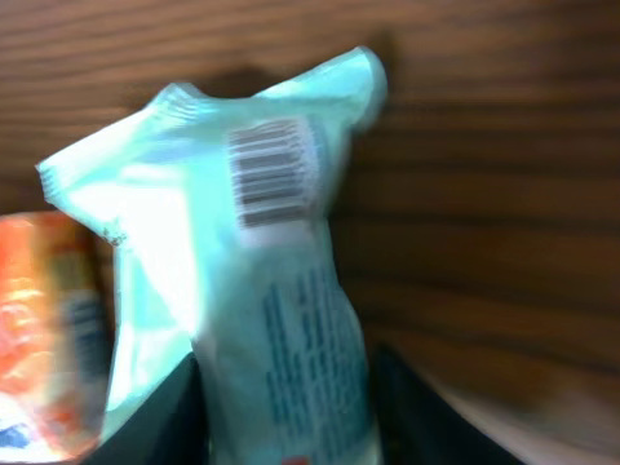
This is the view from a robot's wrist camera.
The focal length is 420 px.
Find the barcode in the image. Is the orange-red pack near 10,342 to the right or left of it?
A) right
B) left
B

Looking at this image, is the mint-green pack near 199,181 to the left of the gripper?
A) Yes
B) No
A

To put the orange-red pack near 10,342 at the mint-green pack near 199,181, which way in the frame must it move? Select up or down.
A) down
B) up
B

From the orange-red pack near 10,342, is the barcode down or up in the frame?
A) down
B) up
B

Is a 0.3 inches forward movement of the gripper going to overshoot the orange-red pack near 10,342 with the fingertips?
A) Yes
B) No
B

